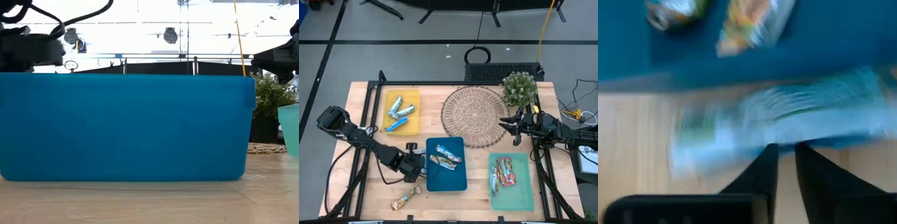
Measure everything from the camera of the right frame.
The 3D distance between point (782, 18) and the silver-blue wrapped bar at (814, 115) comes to 2.2 inches.
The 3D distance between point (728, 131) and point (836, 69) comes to 2.6 inches.
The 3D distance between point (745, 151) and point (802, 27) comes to 3.3 inches.
